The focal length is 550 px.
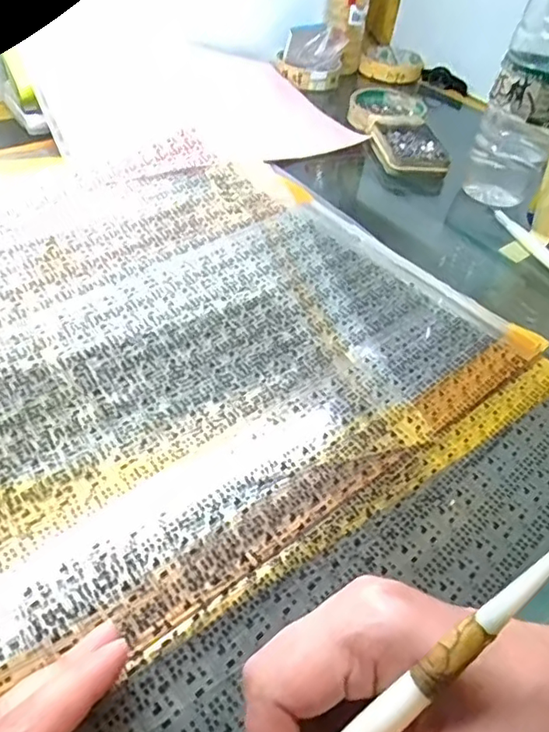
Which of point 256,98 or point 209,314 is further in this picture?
point 256,98

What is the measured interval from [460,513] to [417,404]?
66 mm

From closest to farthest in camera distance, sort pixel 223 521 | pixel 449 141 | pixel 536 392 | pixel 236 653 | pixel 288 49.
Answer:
pixel 236 653
pixel 223 521
pixel 536 392
pixel 288 49
pixel 449 141

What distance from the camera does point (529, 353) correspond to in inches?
13.66

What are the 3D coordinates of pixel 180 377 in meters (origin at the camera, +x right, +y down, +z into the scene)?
(-0.052, 0.006, 0.304)

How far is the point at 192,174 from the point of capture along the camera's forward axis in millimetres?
466

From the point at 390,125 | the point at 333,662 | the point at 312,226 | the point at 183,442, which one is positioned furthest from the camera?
the point at 390,125

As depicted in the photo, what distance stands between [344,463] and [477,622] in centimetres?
12.8

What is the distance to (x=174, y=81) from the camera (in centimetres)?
56.7

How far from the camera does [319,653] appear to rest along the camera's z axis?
0.166 m

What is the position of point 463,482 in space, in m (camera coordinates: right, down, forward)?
(0.096, 0.059, 0.279)

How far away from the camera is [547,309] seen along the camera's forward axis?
1.603ft

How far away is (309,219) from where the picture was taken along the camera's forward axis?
1.449 feet

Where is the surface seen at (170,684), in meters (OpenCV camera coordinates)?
(-0.039, 0.119, 0.204)

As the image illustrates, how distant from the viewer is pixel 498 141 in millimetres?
477

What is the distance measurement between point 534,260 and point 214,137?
11.81 inches

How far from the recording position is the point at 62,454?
261 mm

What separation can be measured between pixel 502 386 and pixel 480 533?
102 mm

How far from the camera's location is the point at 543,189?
454 mm

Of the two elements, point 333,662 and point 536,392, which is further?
point 536,392

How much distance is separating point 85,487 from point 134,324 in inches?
4.59

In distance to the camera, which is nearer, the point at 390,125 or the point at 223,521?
the point at 223,521
